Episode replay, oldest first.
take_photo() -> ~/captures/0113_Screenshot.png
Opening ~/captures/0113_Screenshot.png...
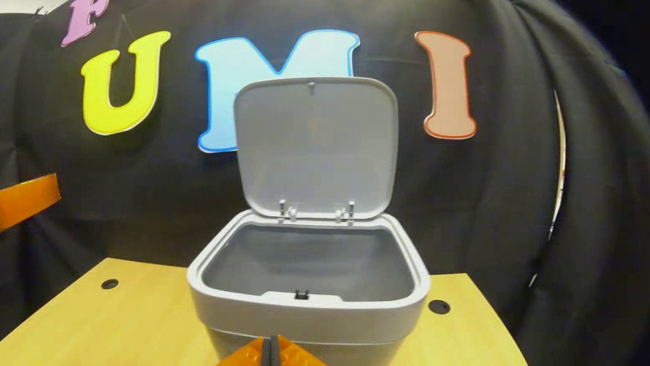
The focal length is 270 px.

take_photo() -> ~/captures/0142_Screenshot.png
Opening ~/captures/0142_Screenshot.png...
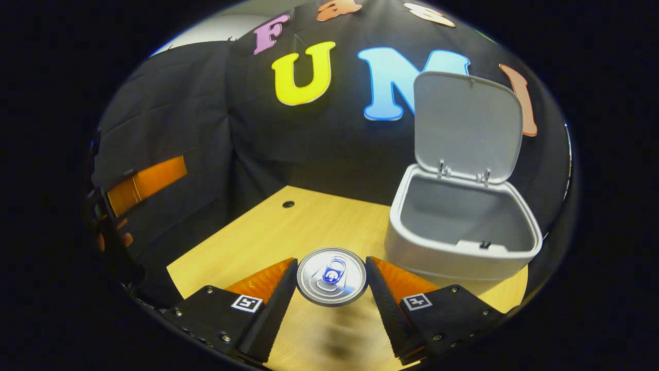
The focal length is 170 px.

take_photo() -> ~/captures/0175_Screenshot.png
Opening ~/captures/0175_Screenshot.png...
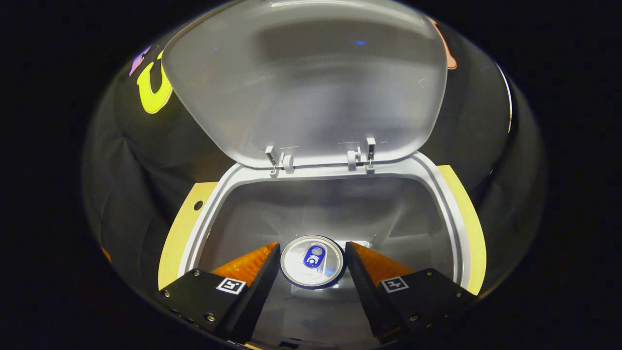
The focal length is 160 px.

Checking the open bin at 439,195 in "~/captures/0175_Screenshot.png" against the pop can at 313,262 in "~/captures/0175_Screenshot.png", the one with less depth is the open bin.
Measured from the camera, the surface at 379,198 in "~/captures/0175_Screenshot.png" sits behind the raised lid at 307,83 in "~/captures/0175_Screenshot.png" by 78mm.
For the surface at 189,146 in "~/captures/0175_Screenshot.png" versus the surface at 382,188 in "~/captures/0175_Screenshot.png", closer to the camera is the surface at 382,188 in "~/captures/0175_Screenshot.png".
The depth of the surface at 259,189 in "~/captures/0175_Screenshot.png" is 164mm.
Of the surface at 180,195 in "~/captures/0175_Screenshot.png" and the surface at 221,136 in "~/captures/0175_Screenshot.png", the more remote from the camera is the surface at 180,195 in "~/captures/0175_Screenshot.png".
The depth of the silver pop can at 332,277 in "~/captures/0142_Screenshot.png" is 120mm.
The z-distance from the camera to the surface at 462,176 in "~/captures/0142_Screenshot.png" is 217mm.
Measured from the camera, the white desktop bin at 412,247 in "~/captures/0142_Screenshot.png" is 133mm away.
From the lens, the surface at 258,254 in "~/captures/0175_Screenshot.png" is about 116mm away.
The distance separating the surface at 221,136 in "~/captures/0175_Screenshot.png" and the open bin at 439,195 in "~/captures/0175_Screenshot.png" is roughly 186mm.
